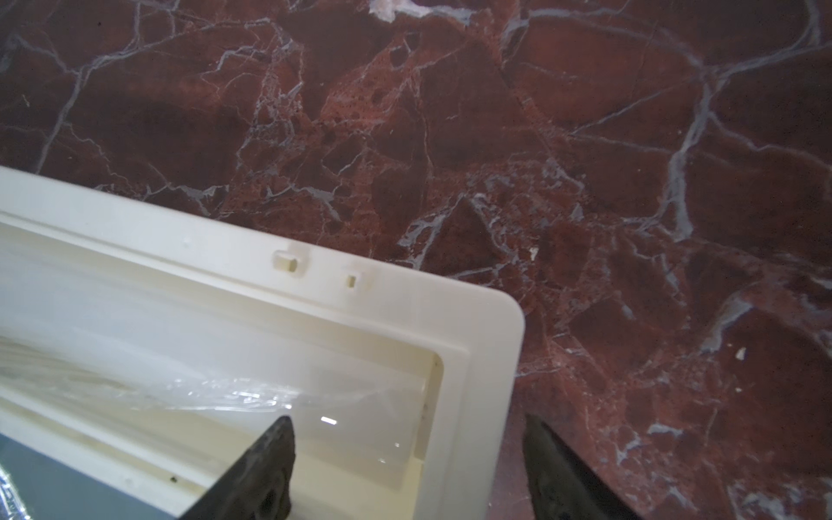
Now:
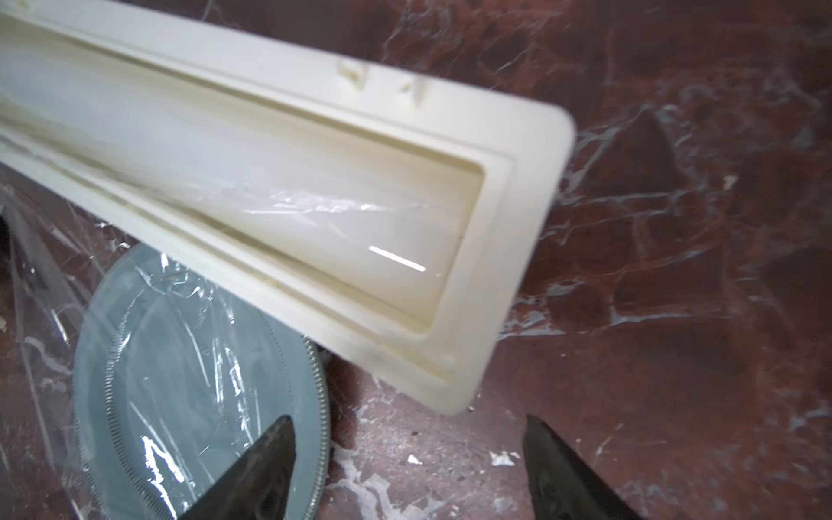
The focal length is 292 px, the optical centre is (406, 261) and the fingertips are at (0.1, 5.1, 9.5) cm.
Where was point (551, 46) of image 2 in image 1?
[381, 148]
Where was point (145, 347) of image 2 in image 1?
out of view
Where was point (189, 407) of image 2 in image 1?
out of view
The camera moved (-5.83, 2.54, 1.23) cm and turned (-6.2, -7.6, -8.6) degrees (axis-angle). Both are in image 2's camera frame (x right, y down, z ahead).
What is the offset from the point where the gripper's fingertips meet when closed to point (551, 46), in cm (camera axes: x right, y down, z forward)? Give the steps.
In image 1: (381, 148)
Lens distortion: small
Without the rotation = (381, 148) rotated by (6.2, 7.6, 8.6) degrees = (440, 110)
Disparity in x = 440 - 551 = -111 px
Pixels from centre = 440 - 406 = 34 px
Depth = (focal length · move right - pixels from centre · move ahead) / disparity = (292 · (-5.83) - 34 · 1.23) / (-111) = (-1702.36 - 41.82) / (-111) = -1744.18 / (-111) = 15.7 cm
Right of the camera ≈ 7.9 cm
Down from the camera ≈ -10.8 cm
Offset = (right, down, depth) - fingertips = (7.9, -10.8, 15.7) - (0.1, 5.1, 9.5) = (7.8, -15.9, 6.2) cm
Between the fingers? no
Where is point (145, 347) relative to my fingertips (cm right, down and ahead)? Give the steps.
In image 1: out of view, so can't triangulate
Estimated depth ≈ 21.6 cm
Right of the camera ≈ -19.3 cm
Down from the camera ≈ 5.9 cm
Offset = (right, down, depth) - fingertips = (-19.3, 5.9, 21.6) - (0.1, 5.1, 9.5) = (-19.4, 0.8, 12.1) cm
Between the fingers? no
